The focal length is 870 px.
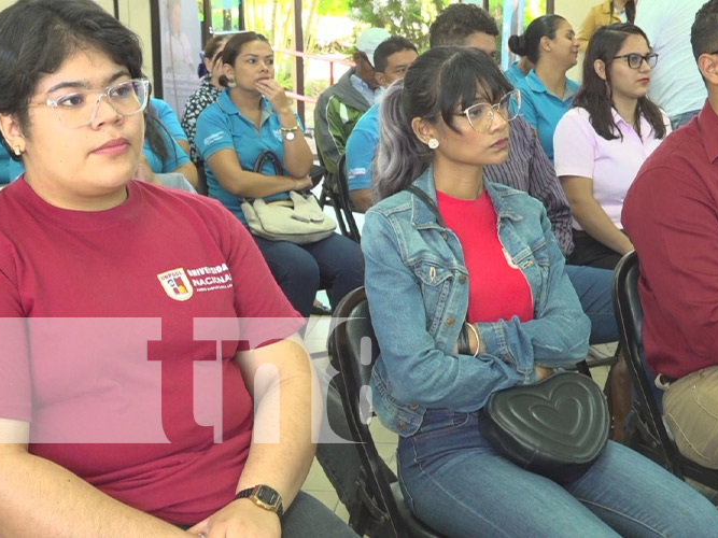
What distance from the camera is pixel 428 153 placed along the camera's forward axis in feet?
6.72

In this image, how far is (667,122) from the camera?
11.7 feet

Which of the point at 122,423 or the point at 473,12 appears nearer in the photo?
the point at 122,423

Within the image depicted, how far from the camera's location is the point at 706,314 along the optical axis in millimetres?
1904

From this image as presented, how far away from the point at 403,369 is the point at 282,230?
1.80m

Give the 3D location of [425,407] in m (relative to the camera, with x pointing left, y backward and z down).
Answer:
(-0.13, -1.77, 0.28)

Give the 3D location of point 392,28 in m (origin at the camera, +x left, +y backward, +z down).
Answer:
(-0.39, -10.34, -2.84)

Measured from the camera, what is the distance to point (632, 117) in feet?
11.1

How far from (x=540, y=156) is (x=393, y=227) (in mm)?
1249

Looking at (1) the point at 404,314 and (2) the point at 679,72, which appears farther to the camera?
(2) the point at 679,72

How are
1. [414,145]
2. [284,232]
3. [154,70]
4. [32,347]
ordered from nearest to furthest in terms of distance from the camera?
[32,347] < [414,145] < [284,232] < [154,70]

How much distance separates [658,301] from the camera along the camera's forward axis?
79.5 inches

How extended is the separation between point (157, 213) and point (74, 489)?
496mm

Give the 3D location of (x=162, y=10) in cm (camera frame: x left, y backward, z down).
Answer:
(144, -640, -189)

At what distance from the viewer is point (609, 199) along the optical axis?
325cm

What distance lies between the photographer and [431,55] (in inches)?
78.6

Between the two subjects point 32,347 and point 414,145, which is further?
point 414,145

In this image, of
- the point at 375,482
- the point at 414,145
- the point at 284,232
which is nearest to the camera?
the point at 375,482

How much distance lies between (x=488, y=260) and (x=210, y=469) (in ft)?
2.50

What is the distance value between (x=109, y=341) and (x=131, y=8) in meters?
5.26

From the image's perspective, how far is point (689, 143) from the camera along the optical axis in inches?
81.4

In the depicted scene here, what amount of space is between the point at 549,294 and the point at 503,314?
5.4 inches

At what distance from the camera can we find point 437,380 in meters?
1.71
